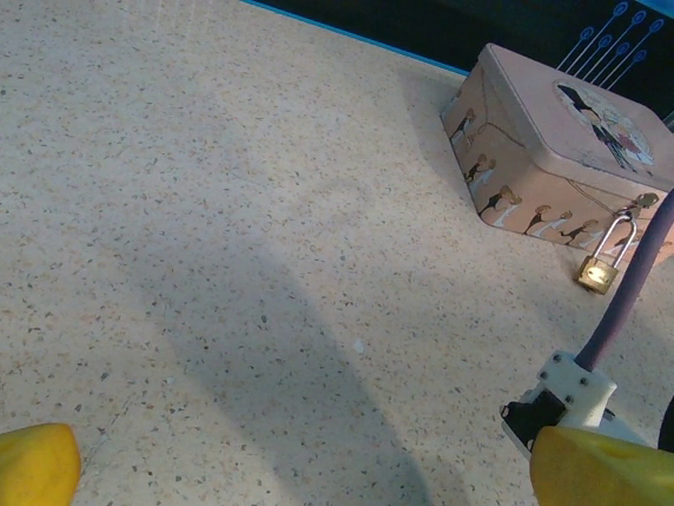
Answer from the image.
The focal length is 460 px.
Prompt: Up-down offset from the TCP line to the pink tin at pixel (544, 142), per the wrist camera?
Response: 7 millimeters up

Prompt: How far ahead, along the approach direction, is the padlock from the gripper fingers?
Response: 308 millimeters

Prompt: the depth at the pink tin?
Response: 367 millimeters

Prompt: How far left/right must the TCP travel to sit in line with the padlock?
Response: 266 millimeters right

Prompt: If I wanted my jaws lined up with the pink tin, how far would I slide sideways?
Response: 193 millimeters right

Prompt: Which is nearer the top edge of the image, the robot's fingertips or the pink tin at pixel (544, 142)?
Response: the pink tin at pixel (544, 142)

